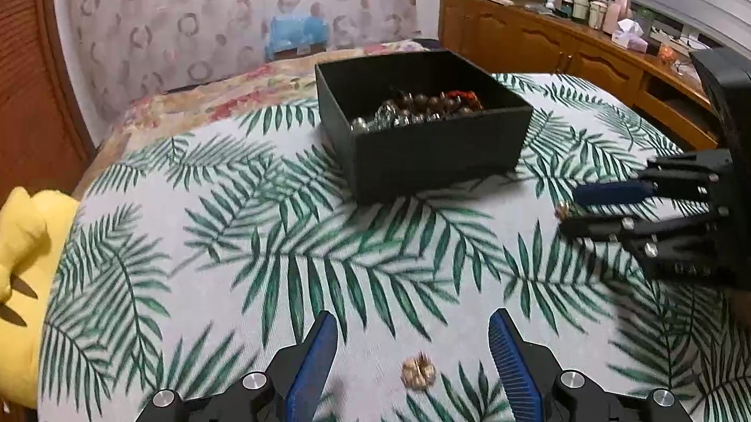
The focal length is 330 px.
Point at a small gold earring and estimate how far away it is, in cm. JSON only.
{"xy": [418, 371], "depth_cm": 14.0}
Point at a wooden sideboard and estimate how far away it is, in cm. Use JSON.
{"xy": [574, 51], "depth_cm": 116.2}
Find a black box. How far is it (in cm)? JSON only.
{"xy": [442, 162], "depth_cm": 20.8}
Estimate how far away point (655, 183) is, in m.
0.181
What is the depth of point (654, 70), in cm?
85.6
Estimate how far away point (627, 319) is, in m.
0.163
